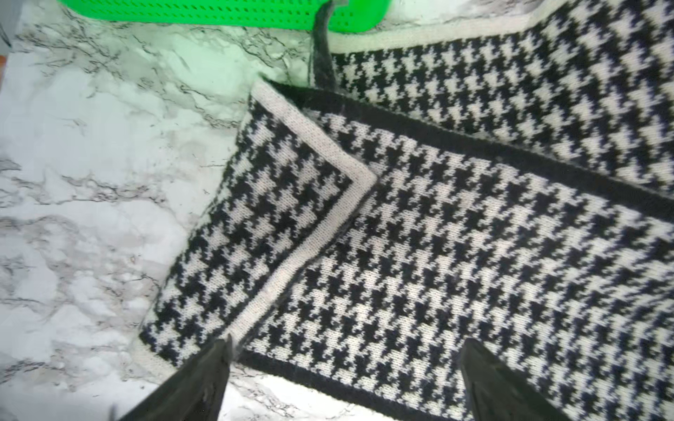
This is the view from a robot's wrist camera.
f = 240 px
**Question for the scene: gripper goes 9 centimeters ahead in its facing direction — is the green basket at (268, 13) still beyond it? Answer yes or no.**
Yes.

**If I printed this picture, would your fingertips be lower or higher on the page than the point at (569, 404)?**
Higher.

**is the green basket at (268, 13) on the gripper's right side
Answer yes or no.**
No.

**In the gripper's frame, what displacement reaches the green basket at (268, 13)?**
Left: 6.2 centimeters, then up: 14.1 centimeters, then forward: 19.0 centimeters.

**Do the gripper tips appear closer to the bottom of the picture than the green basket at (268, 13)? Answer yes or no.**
Yes.

